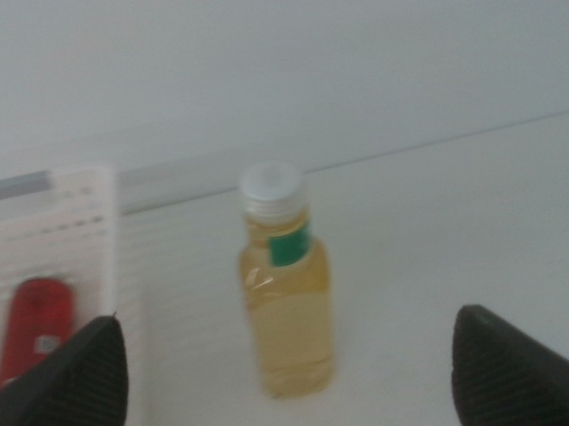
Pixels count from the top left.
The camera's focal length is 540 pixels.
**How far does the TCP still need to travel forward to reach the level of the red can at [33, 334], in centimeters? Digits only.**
28.3

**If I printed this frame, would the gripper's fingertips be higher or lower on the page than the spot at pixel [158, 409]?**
Higher

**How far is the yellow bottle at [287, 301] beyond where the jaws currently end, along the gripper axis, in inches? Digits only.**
7.8

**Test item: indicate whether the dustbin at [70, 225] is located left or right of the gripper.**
left

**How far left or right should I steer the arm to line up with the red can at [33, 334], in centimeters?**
20.1 left

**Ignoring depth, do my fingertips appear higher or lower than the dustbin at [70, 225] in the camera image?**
Lower

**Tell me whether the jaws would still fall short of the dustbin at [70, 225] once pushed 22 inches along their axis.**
No

